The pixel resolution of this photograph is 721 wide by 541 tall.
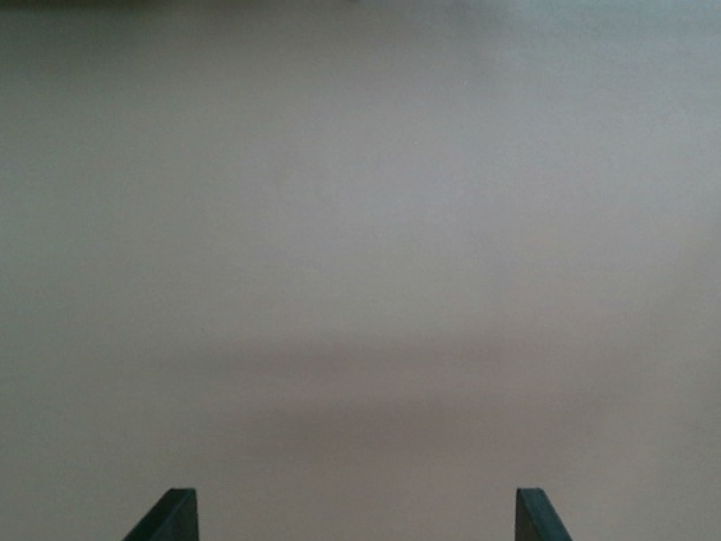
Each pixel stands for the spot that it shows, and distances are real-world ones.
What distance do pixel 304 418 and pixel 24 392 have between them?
0.302 m

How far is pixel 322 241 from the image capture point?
580mm

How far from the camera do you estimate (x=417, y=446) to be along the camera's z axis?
57.9 cm

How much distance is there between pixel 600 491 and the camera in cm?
57.1

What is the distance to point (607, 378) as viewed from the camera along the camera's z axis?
571 millimetres

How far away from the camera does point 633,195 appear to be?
0.569 m

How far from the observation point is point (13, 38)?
1.932 feet

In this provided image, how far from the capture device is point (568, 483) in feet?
1.878

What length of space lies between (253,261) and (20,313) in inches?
10.05

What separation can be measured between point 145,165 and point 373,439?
380 mm

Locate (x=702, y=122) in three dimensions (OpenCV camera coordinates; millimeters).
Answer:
(369, -161, 566)

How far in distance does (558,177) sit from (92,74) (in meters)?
0.502

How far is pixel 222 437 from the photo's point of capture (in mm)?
587

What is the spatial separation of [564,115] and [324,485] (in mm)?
478

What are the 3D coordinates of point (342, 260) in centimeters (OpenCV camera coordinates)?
(-1.8, -1.1, 58.0)

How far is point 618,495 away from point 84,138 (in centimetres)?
69.4

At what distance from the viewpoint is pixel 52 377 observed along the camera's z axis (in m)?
0.592

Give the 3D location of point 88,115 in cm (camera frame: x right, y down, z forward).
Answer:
(-28.4, -16.2, 58.8)
